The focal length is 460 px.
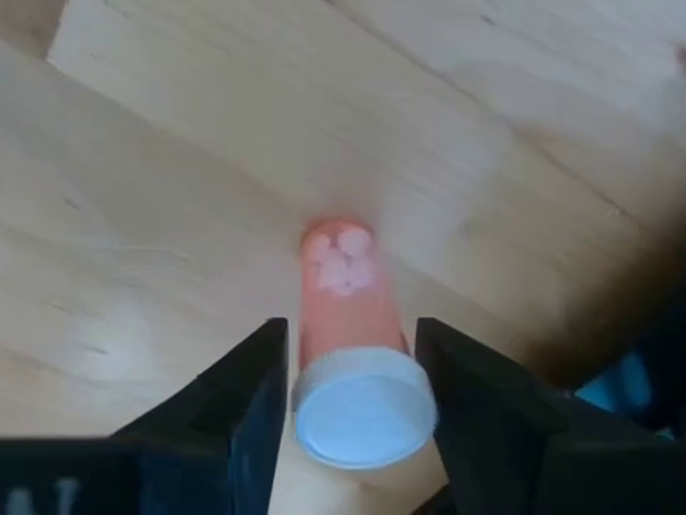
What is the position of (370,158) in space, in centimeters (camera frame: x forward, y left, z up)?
(12.6, -0.7, 2.7)

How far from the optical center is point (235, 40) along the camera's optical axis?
109 millimetres

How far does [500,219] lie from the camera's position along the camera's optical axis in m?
0.139

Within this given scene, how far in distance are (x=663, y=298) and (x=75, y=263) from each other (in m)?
0.189

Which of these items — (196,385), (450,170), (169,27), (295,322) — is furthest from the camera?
(295,322)

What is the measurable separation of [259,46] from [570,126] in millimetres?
85

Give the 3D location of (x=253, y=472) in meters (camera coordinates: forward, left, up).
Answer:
(0.069, 0.014, -0.033)

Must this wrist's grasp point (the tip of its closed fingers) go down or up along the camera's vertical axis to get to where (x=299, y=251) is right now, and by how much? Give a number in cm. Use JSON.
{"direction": "up", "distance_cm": 2.0}

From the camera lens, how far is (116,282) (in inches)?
5.50

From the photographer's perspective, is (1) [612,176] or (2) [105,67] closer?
(2) [105,67]

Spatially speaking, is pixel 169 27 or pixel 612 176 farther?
pixel 612 176

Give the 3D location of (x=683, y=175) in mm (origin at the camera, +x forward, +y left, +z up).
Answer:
(136, -98, 24)

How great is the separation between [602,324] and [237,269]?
124 mm

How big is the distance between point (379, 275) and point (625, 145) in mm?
79

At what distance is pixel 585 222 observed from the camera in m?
0.141

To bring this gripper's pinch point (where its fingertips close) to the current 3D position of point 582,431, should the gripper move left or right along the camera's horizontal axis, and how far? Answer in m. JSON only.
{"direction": "right", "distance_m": 0.025}

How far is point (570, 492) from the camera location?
58 millimetres

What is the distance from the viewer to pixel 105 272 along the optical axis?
13.8 centimetres

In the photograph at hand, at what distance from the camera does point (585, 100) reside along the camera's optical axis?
0.402 ft

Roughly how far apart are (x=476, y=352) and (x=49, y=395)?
0.157 metres

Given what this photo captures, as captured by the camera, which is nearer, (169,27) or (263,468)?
(263,468)

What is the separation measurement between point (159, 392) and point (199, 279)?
0.053 m

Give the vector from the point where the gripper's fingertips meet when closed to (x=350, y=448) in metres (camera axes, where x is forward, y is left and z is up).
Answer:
(-0.025, 0.003, -0.017)

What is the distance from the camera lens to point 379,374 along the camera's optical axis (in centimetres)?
7.9

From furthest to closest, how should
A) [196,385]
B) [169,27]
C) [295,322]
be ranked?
[295,322] → [169,27] → [196,385]

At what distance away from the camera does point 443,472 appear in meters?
0.193

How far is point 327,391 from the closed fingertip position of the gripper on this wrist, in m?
0.032
